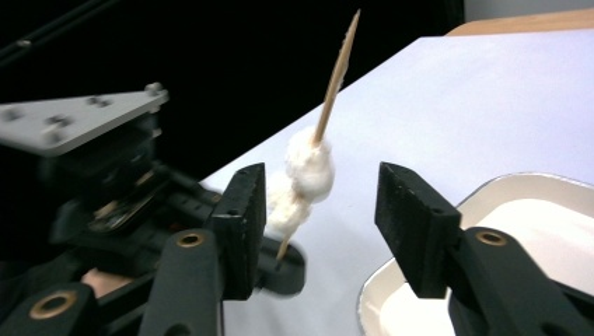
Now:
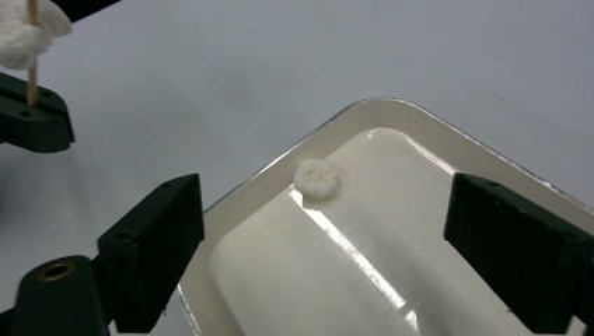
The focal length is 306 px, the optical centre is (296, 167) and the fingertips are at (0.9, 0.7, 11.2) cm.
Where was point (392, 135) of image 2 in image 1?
[537, 203]
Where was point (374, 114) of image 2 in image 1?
[513, 188]
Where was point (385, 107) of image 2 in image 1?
[523, 181]
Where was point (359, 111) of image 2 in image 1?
[498, 186]
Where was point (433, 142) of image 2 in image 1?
[585, 205]
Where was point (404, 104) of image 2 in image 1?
[541, 176]
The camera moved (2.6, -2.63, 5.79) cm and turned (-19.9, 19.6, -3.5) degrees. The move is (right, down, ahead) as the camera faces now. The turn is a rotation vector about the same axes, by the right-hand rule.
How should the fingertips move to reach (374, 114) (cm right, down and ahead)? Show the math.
In image 1: (513, 188)
Lens distortion: small
Corrected for the turn = (513, 188) rotated by (19.9, -19.6, 3.5) degrees = (387, 93)
Parallax in y = 93 - 114 = -21 px
Pixels from centre = 93 - 167 = -74 px
Depth = (focal length × move down - pixels from centre × move ahead) / parallax = (306 × (-2.63) - (-74) × 5.79) / (-21) = (-804.78 - (-428.46)) / (-21) = -376.32 / (-21) = 17.9 cm
Right of the camera = (x - centre x) × depth / focal length = (374 - 296) × 17.9 / 306 = 4.6 cm
Down from the camera = (y - centre y) × depth / focal length = (114 - 167) × 17.9 / 306 = -3.1 cm
From the fingertips = (right, down, depth) - fingertips = (4.6, -3.1, 17.9) - (0.9, 0.7, 11.2) = (3.7, -3.8, 6.7) cm
Between the fingers? no
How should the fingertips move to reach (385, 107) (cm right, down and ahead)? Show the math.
In image 1: (523, 181)
Lens distortion: small
Corrected for the turn = (523, 181) rotated by (19.9, -19.6, 3.5) degrees = (396, 87)
Parallax in y = 87 - 107 = -20 px
Pixels from centre = 87 - 167 = -80 px
Depth = (focal length × move down - pixels from centre × move ahead) / parallax = (306 × (-2.63) - (-80) × 5.79) / (-20) = (-804.78 - (-463.2)) / (-20) = -341.58 / (-20) = 17.1 cm
Right of the camera = (x - centre x) × depth / focal length = (385 - 296) × 17.1 / 306 = 5.0 cm
Down from the camera = (y - centre y) × depth / focal length = (107 - 167) × 17.1 / 306 = -3.4 cm
From the fingertips = (right, down, depth) - fingertips = (5.0, -3.4, 17.1) - (0.9, 0.7, 11.2) = (4.1, -4.1, 5.9) cm
Between the fingers? no
